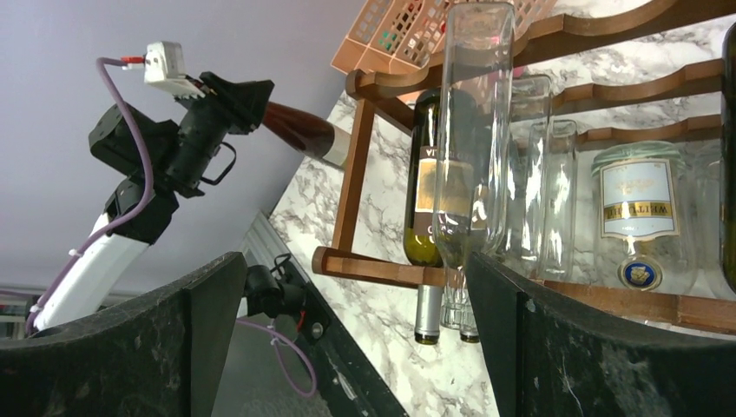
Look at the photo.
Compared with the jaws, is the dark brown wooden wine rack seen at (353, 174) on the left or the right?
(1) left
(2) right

(1)

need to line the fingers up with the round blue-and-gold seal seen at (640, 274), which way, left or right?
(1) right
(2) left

(1)

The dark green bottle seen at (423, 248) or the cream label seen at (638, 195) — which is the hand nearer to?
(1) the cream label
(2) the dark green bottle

(2)

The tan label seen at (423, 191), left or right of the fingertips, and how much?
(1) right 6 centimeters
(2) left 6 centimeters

(1)

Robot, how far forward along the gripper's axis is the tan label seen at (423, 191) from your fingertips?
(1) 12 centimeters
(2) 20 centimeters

(2)

